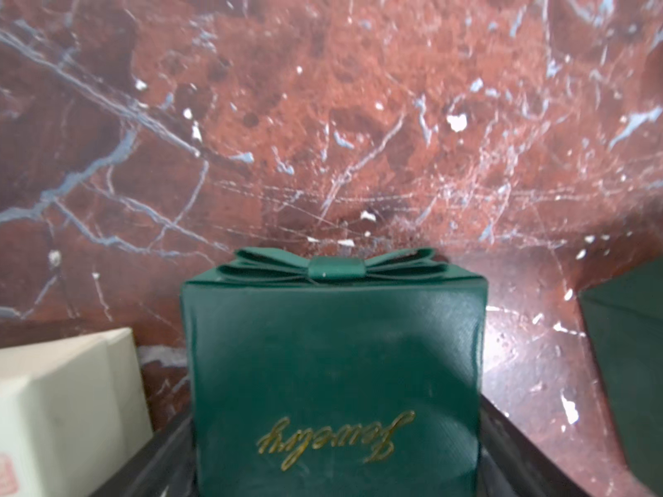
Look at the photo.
What is the depth value of the dark-green square lidded box at x=335, y=344? (Unit: centimetres) Just the number.
7.6

Does the cream-white square box at x=32, y=400 lie beyond 10 centimetres of the camera?
no

What's the distance from my viewpoint to the spot at x=265, y=42? (Unit: centimetres) Just the number.
8.8

How far away from the viewer does the spot at x=533, y=213 sit? (Unit: centimetres) Just the number.
9.7

Depth to the spot at x=642, y=334, please. (Unit: centimetres) Just the number.
8.3

